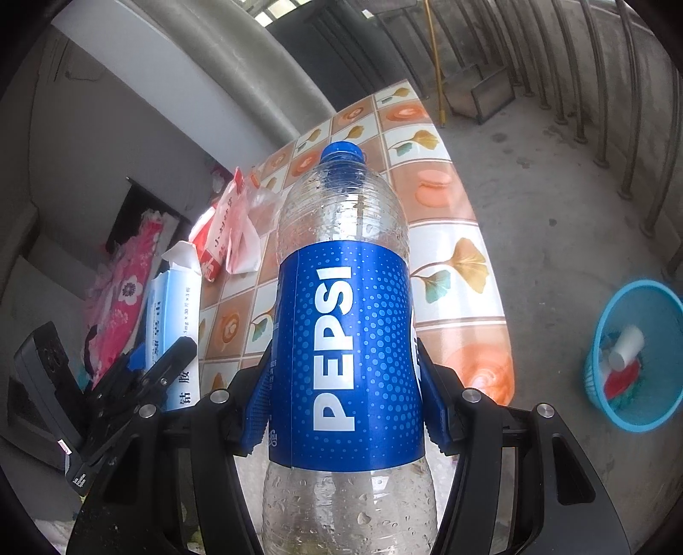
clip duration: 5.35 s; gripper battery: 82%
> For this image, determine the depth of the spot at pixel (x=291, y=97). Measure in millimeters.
725 mm
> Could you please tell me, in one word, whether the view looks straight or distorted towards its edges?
Distorted
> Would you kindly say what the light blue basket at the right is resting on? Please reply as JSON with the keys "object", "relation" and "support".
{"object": "light blue basket", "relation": "on", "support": "floor"}
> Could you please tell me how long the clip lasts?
The clip lasts 5.35 s.
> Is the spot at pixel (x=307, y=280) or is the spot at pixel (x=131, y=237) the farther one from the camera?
The spot at pixel (x=131, y=237)
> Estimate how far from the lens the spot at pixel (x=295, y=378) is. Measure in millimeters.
77 mm
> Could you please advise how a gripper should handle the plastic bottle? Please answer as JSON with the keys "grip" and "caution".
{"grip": "hold it around the middle with gentle, even pressure", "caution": "avoid squeezing hard, as thin plastic can crumple"}
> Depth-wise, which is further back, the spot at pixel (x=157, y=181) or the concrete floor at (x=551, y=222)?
The spot at pixel (x=157, y=181)
